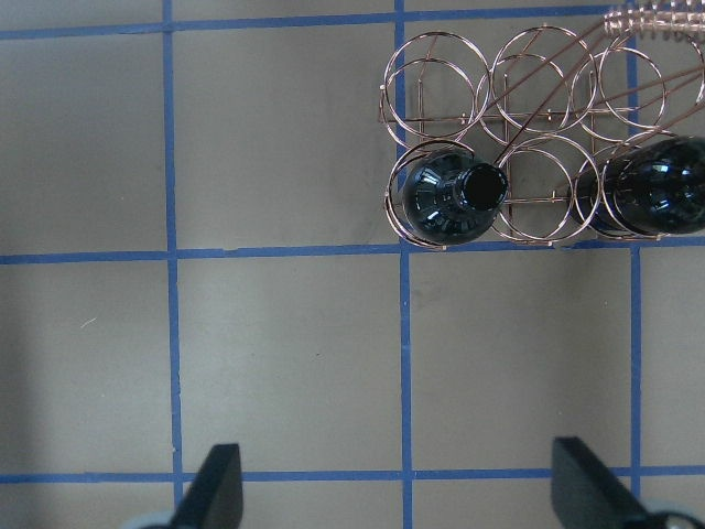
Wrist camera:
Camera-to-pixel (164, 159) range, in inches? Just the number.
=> 21.0
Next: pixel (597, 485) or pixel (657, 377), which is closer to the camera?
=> pixel (597, 485)
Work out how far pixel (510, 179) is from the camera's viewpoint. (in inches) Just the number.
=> 20.6
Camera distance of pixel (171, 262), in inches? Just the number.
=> 21.1
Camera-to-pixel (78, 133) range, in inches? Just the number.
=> 21.1
